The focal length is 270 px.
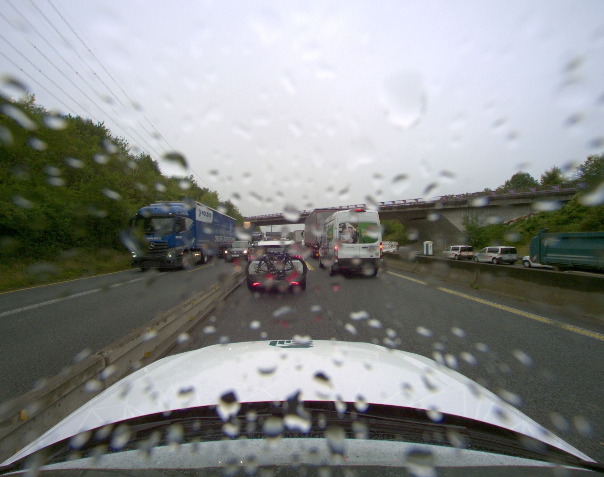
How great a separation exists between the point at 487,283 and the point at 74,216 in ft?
68.9

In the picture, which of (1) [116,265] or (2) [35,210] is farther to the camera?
(1) [116,265]

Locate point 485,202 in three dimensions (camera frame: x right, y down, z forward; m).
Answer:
(28.29, -5.47, 42.86)

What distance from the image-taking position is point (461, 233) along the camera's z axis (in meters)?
47.1

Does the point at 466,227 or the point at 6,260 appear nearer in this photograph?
the point at 6,260

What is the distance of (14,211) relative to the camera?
11184 mm

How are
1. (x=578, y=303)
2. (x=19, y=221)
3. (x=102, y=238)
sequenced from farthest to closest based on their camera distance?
(x=102, y=238), (x=19, y=221), (x=578, y=303)

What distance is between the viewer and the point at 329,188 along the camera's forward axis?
20.2 meters

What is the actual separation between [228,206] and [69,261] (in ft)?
158

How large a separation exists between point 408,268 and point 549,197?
3710 cm

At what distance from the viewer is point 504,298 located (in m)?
7.13

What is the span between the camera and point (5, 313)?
17.8 feet

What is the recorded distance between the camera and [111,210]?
17.8 meters

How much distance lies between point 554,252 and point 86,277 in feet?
62.6

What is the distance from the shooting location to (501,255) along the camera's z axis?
2749 centimetres

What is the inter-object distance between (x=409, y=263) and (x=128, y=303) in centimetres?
1203

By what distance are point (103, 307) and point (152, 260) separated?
8.73 metres

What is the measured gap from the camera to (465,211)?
46.0 metres

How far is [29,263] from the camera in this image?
39.6ft

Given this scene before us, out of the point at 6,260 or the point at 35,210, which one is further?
the point at 35,210

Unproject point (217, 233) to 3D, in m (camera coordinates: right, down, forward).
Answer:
(-6.86, -0.42, 20.85)

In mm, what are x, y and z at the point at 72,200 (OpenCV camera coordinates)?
(-14538, -2383, 15950)

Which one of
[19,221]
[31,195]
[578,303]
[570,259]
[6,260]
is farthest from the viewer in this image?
[31,195]
